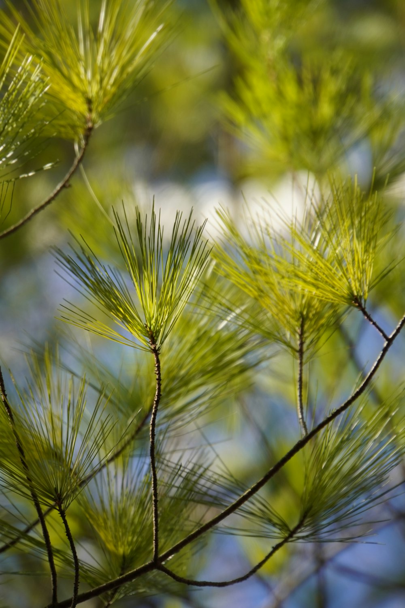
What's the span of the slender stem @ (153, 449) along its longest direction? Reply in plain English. Somewhere around 0.15 meters.
